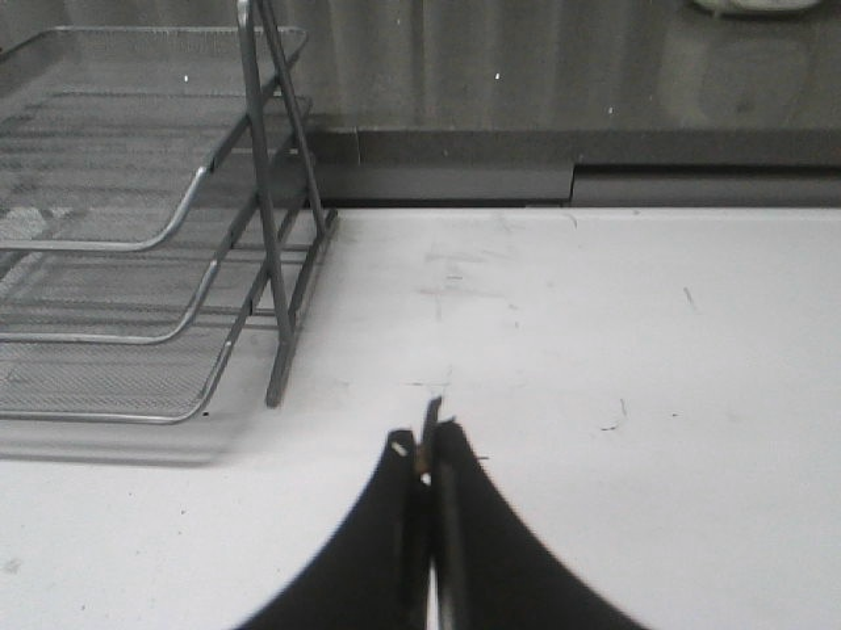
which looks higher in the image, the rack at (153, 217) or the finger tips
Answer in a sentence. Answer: The rack at (153, 217) is higher in the image.
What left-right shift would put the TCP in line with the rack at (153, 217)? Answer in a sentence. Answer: It comes to 6.4 inches left.
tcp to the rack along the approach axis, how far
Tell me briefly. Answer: 11.1 inches.
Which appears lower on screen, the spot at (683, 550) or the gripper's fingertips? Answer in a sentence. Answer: In the frame, the spot at (683, 550) appears lower than the gripper's fingertips.
